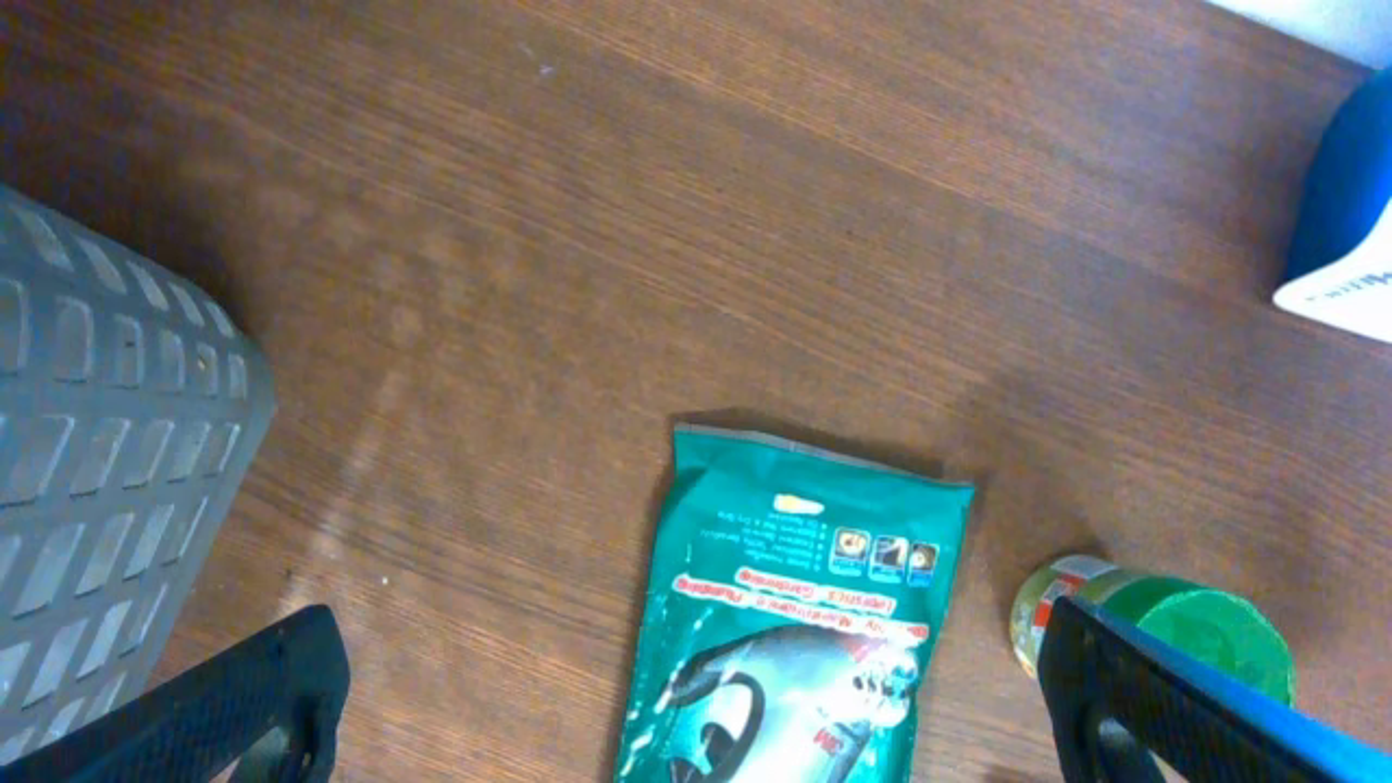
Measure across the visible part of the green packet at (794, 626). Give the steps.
True size ≈ 12.9 cm
Opposite edges: (646, 598), (930, 652)
Apparent size = √((930 - 646)² + (652 - 598)²) = 289 px
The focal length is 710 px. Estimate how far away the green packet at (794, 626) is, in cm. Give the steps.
Depth = focal length × true size / apparent size = 710 × 12.9 / 289 = 31.7 cm
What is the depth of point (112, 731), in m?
0.06
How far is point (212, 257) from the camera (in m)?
0.33
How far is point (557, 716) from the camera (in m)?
0.32
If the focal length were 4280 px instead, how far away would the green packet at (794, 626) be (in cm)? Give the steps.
Depth = focal length × true size / apparent size = 4280 × 12.9 / 289 = 191.0 cm
